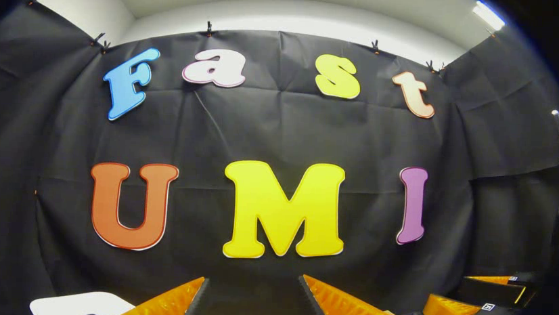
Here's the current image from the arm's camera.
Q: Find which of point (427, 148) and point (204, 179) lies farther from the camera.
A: Point (427, 148).
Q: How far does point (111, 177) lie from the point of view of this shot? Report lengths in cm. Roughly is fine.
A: ~48 centimetres.
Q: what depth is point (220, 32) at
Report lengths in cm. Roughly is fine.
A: ~73 centimetres.
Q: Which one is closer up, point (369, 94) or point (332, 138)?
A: Point (332, 138).
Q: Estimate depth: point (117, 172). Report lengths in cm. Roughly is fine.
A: ~49 centimetres.
